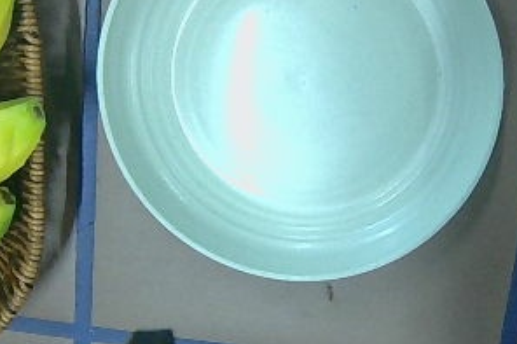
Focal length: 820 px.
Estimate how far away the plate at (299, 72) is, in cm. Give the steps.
True size ≈ 19.6 cm
Opposite edges: (98, 79), (502, 79)
Apparent size = 502 − 98 = 404 px
Distance from the camera = focal length × true size / apparent size = 820 × 19.6 / 404 = 39.8 cm
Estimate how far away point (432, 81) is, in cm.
40.9
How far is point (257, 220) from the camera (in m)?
0.43
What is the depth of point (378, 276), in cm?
44.9
